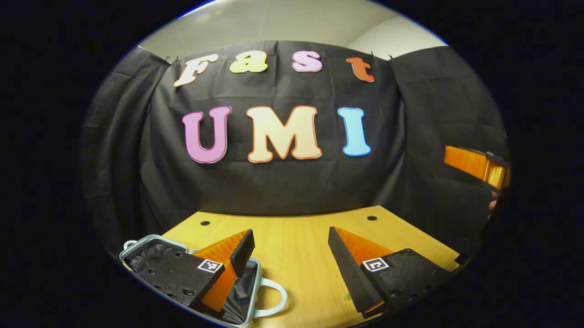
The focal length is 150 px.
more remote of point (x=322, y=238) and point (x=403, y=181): Point (x=403, y=181).
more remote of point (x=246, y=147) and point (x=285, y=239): Point (x=246, y=147).
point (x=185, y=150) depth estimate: 61.8 cm.
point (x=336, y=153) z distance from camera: 68.5 cm.
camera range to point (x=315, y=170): 69.0 cm.
